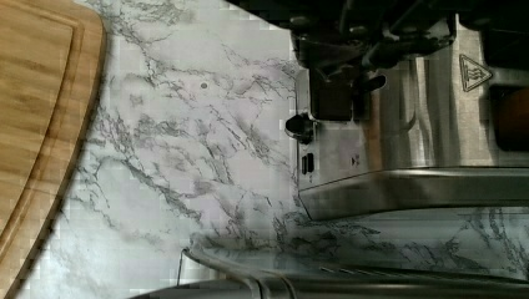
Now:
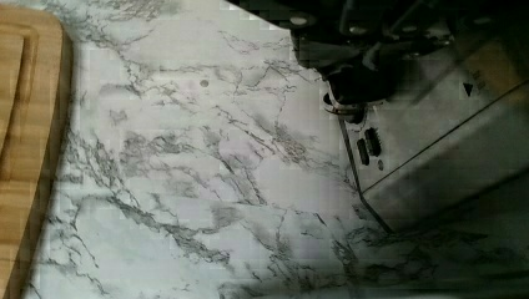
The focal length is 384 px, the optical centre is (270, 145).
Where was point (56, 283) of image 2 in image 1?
[79, 213]
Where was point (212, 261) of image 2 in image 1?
[189, 216]
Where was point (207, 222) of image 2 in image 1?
[190, 190]
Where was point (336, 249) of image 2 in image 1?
[274, 223]
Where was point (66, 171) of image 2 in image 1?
[94, 135]
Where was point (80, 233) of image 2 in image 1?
[99, 182]
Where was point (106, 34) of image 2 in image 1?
[134, 31]
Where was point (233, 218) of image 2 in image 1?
[208, 190]
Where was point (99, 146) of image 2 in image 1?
[119, 121]
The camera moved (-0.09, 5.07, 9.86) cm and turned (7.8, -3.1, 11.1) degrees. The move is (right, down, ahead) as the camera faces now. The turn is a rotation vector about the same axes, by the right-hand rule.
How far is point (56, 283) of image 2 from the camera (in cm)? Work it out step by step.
In image 1: (79, 213)
Lens distortion: small
With the camera's turn undone = (79, 213) rotated by (-7.8, 3.1, -11.1) degrees = (119, 301)
Parallax in x = 119 - 56 = 63 px
Pixels from centre = 119 - 270 = -151 px
Depth = (focal length * move right - pixels from centre * move ahead) / parallax = (384 * (-0.09) - (-151) * 9.86) / 63 = (-34.56 - (-1488.86)) / 63 = 1454.3 / 63 = 23.1 cm
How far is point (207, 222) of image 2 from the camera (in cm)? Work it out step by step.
In image 1: (190, 190)
Lens distortion: small
With the camera's turn undone = (190, 190) rotated by (-7.8, 3.1, -11.1) degrees = (225, 256)
Parallax in y = 256 - 222 = 34 px
Pixels from centre = 256 - 145 = 111 px
Depth = (focal length * move down - pixels from centre * move ahead) / parallax = (384 * 5.07 - 111 * 9.86) / 34 = (1946.88 - 1094.46) / 34 = 852.42 / 34 = 25.1 cm
